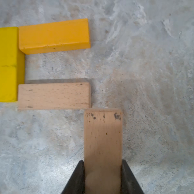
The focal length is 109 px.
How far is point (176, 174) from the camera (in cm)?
13.5
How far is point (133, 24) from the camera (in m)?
0.151
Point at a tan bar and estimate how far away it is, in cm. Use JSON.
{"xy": [54, 95], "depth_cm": 13.4}
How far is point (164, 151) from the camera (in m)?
0.137
